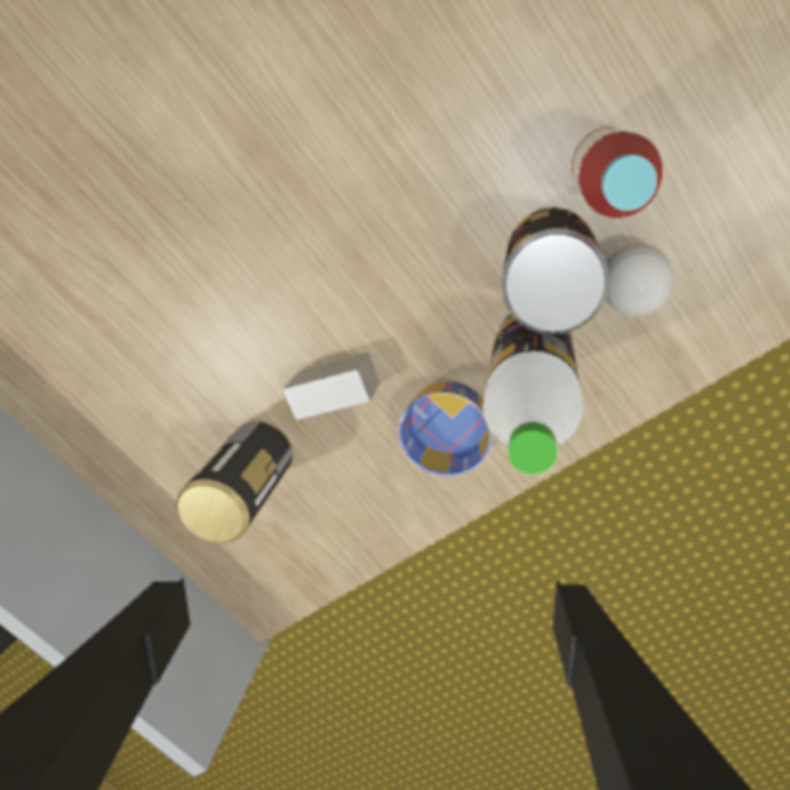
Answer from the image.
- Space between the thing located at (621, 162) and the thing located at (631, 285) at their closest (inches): 1.4
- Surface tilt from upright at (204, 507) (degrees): 90
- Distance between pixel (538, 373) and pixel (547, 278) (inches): 2.7
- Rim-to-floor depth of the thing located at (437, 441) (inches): 1.4
